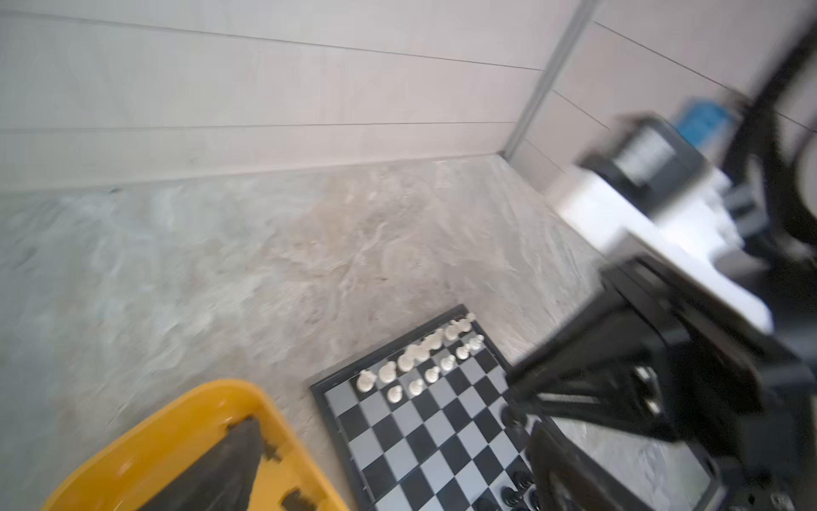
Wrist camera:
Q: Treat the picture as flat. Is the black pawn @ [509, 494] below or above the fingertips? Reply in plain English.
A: In the picture, the black pawn @ [509, 494] is below the fingertips.
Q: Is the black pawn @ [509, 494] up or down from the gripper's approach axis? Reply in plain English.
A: To aim directly at the black pawn @ [509, 494], the end effector must shift, in its own frame, down.
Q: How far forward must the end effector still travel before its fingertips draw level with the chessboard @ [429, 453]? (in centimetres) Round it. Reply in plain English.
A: For the fingertips to be even with the chessboard @ [429, 453], the arm must advance 13 cm.
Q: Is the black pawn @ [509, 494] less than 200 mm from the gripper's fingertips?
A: No.
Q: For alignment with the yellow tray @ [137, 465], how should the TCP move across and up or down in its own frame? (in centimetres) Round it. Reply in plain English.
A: The in-plane displacement from the gripper axis to the yellow tray @ [137, 465] amounts to 23 cm to the left and 17 cm down.
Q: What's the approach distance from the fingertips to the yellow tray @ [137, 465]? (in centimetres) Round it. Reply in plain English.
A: Counting only the direction the gripper points, the yellow tray @ [137, 465] is ahead of the jaw tips by 9 cm.
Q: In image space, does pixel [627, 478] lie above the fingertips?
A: No.
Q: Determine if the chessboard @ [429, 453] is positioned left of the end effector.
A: No.
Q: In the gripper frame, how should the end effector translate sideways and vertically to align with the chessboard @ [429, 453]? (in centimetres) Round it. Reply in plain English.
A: To line the gripper up with the chessboard @ [429, 453] in its own frame, it should move 4 cm to the right and 21 cm down.
